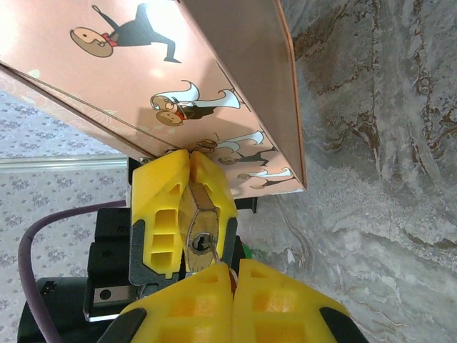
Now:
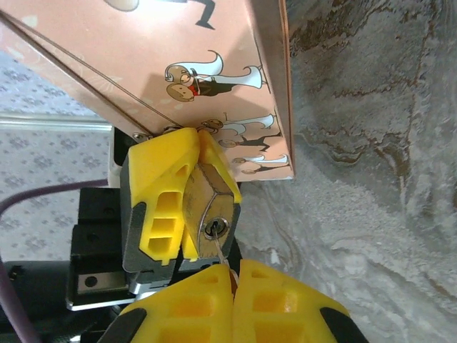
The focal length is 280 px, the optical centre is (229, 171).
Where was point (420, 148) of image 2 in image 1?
[383, 120]
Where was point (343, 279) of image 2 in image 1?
[345, 257]
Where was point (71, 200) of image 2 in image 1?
hidden
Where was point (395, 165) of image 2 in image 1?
[368, 140]
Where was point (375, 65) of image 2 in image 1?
[343, 61]
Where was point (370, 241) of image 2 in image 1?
[360, 214]
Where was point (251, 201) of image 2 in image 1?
[267, 208]
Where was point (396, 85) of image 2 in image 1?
[360, 72]
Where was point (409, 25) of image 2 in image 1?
[361, 23]
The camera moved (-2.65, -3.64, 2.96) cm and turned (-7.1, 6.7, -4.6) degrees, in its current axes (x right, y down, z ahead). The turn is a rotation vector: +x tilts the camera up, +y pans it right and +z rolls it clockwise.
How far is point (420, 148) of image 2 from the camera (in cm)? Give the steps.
Match in image 1: (383, 120)
Lens distortion: small
With the camera's turn undone = (383, 120) rotated by (7.1, -6.7, 4.6) degrees = (351, 98)
Parallax in x = 351 - 420 = -69 px
Pixels from centre = 351 - 229 = 122 px
Depth = (focal length * move right - pixels from centre * move ahead) / parallax = (280 * (-2.65) - 122 * 2.96) / (-69) = (-742 - 361.12) / (-69) = -1103.12 / (-69) = 16.0 cm
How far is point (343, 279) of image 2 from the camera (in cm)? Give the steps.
Match in image 1: (345, 257)
Lens distortion: small
With the camera's turn undone = (345, 257) rotated by (7.1, -6.7, 4.6) degrees = (300, 225)
Parallax in y = 225 - 279 = -54 px
Pixels from centre = 225 - 171 = 54 px
Depth = (focal length * move down - pixels from centre * move ahead) / parallax = (280 * (-3.64) - 54 * 2.96) / (-54) = (-1019.2 - 159.84) / (-54) = -1179.04 / (-54) = 21.8 cm
